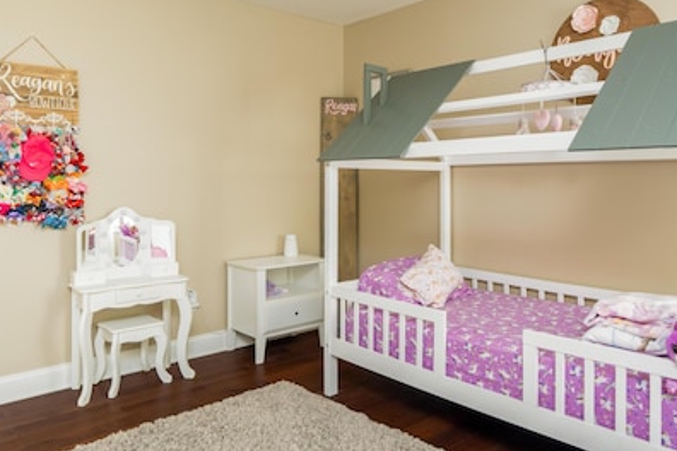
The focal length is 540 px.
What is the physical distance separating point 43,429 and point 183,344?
86 centimetres

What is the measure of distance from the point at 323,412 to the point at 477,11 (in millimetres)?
2628

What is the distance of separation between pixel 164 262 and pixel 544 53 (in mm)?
2499

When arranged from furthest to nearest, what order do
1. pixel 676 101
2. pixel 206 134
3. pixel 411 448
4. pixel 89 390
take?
1. pixel 206 134
2. pixel 89 390
3. pixel 411 448
4. pixel 676 101

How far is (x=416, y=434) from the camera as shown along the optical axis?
8.71 feet

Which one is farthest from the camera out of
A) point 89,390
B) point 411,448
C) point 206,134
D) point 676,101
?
point 206,134

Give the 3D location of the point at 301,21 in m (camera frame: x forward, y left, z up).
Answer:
(4.22, 0.29, 1.65)

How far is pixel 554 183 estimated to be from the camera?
3060 millimetres

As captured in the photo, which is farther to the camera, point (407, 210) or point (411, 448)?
point (407, 210)

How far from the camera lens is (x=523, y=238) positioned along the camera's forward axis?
3.24 m

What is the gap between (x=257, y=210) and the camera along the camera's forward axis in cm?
409

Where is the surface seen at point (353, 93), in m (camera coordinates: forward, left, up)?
(4.46, -0.13, 1.13)

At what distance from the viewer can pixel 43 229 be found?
319 centimetres

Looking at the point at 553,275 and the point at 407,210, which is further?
the point at 407,210

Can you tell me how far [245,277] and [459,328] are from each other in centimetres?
174

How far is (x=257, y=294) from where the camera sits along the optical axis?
3.68 metres

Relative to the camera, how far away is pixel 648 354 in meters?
1.89

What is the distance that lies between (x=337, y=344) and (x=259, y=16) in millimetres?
2490

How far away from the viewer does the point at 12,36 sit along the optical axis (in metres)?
2.99

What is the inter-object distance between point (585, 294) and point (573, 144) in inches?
50.9

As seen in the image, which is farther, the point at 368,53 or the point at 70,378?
the point at 368,53

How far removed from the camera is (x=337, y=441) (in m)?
2.52

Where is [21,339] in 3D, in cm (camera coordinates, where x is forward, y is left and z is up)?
(316, 179, -63)
